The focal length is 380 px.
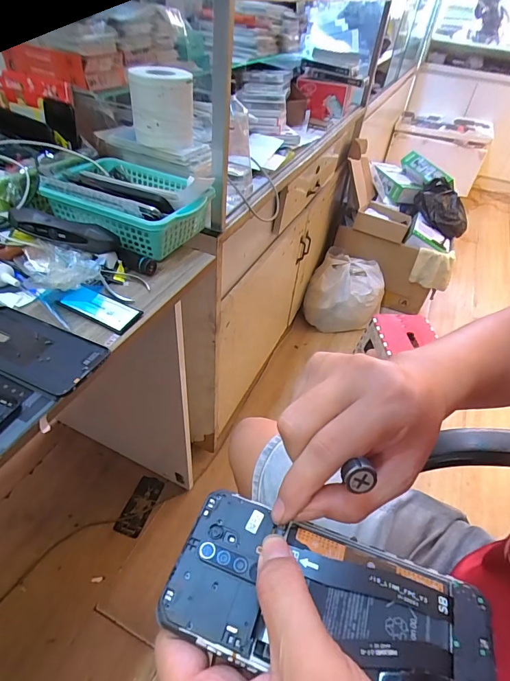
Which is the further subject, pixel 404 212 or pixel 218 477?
pixel 404 212

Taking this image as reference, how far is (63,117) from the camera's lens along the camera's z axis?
675 millimetres

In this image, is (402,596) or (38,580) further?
(38,580)

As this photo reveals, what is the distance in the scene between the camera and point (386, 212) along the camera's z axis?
5.565 feet

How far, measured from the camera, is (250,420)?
0.628 metres

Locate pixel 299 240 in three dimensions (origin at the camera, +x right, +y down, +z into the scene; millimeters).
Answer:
(144, -320, 1230)

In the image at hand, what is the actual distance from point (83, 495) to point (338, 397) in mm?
1045

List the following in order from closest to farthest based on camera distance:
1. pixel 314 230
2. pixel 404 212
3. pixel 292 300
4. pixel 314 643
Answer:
pixel 314 643
pixel 314 230
pixel 292 300
pixel 404 212

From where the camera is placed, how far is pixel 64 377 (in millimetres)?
392

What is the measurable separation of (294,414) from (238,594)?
95 millimetres

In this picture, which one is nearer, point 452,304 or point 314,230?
point 314,230

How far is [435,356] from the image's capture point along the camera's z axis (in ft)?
1.001

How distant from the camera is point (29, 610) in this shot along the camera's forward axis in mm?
844

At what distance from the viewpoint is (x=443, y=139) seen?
240.2 centimetres

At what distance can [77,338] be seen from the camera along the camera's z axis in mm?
432

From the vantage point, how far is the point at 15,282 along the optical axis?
0.477 metres

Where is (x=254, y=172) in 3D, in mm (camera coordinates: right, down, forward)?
(-1, -375, 857)

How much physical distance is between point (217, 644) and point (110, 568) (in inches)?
35.67

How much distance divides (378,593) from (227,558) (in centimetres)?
8.0

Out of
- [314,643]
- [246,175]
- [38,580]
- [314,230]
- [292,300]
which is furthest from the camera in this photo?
[292,300]

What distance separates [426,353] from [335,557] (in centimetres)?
17.4

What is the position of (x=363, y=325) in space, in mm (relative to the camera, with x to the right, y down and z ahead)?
(445, -63, 1570)

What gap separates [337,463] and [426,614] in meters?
0.085
